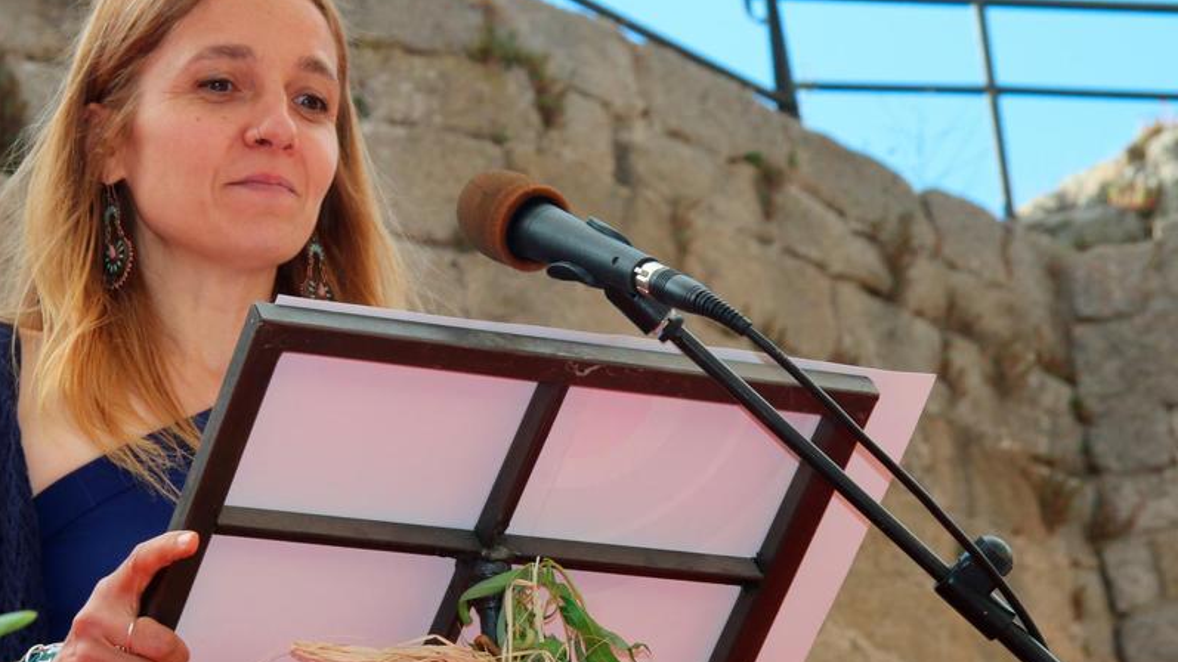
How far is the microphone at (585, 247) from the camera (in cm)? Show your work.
Edges: (457, 201), (751, 327)
Physical size parallel to the image plane ≈ 27.3 cm
Size in the image = √((751 − 457)² + (327 − 201)²) = 320 px
Focal length ≈ 4420 px
Distance = focal length × physical size ÷ size in the image = 4420 × 27.3 ÷ 320 = 377.1 cm
